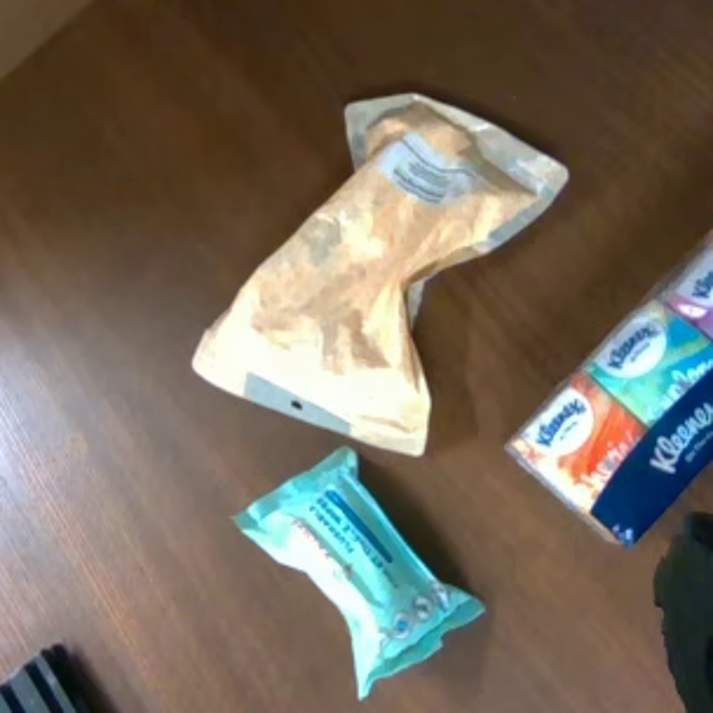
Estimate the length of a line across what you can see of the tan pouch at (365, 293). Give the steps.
Actual size ≈ 21.5 cm
Edges: (300, 419), (462, 111)
Size in pixels = sqrt((462 - 300)^2 + (419 - 111)^2) = 348 px
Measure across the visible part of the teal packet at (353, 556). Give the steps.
Actual size ≈ 11.5 cm
Edges: (296, 476), (425, 658)
Size in pixels = sqrt((425 - 296)^2 + (658 - 476)^2) = 223 px
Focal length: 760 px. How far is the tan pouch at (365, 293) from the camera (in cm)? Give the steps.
Depth = focal length * actual size / size in pixels = 760 * 21.5 / 348 = 47.0 cm
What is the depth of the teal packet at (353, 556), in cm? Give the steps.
Depth = focal length * actual size / size in pixels = 760 * 11.5 / 223 = 39.2 cm
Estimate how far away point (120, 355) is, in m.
0.499
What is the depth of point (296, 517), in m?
0.413
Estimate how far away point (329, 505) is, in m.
0.414
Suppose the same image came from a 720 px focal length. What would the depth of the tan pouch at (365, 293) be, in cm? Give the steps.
Depth = focal length * actual size / size in pixels = 720 * 21.5 / 348 = 44.5 cm
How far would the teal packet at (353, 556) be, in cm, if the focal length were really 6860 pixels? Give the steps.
Depth = focal length * actual size / size in pixels = 6860 * 11.5 / 223 = 353.8 cm
